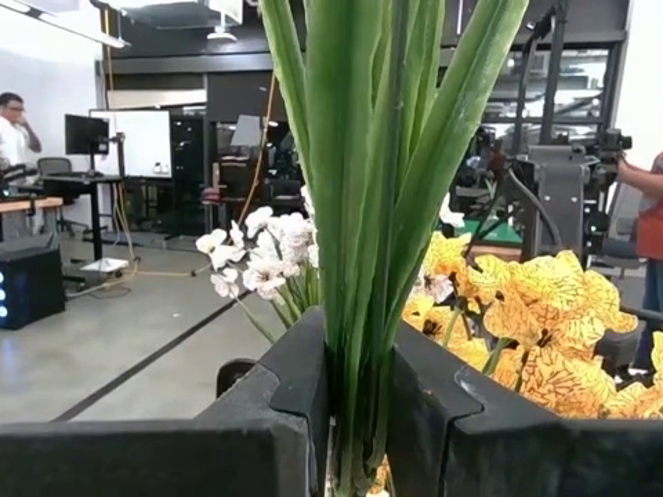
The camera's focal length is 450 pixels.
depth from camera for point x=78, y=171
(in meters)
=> 3.62
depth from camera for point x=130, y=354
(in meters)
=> 2.62
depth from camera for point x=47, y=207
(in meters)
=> 3.22
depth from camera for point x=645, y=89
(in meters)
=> 3.87
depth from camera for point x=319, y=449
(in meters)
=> 0.07
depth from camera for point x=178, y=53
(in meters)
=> 4.48
